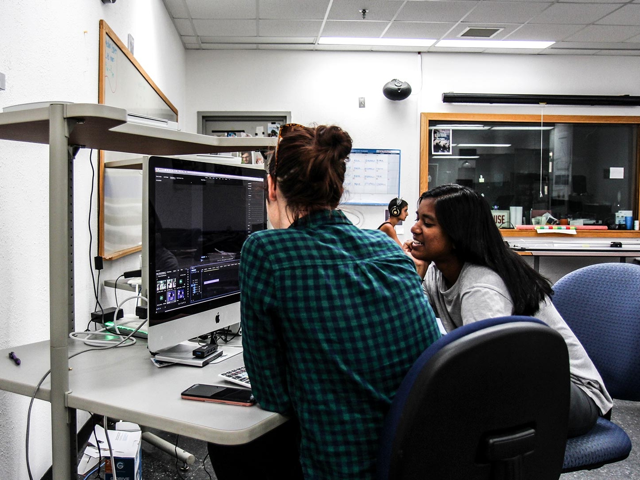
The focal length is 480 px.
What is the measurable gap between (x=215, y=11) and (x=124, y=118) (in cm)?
344

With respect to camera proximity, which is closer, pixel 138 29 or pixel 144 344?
pixel 144 344

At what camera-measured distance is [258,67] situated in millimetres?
4830

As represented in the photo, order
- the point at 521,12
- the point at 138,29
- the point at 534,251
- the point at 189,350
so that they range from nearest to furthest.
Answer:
the point at 189,350 → the point at 138,29 → the point at 521,12 → the point at 534,251

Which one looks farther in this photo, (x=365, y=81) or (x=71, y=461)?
(x=365, y=81)

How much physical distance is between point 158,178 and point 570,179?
4998mm

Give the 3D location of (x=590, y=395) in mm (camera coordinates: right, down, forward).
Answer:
(674, 387, 1212)

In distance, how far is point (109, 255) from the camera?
2.22m

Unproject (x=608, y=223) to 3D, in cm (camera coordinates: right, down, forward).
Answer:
(301, -17, 508)

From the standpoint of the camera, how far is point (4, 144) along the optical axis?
139 cm

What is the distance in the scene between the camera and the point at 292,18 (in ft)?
13.3

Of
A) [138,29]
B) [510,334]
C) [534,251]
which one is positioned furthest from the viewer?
[534,251]

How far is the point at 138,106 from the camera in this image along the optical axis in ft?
9.10

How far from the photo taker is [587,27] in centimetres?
423

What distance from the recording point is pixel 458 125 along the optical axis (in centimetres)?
498

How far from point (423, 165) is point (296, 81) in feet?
5.03

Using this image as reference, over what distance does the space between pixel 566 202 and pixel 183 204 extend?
16.0 feet

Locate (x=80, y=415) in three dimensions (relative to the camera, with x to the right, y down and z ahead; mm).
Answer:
(-1006, 737, 2020)

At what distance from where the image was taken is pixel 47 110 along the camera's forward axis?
0.92 m

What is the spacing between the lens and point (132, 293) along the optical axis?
243 cm

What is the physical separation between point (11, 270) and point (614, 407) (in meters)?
2.88

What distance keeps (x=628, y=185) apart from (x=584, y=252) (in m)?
1.18

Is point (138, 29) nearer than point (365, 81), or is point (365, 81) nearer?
point (138, 29)
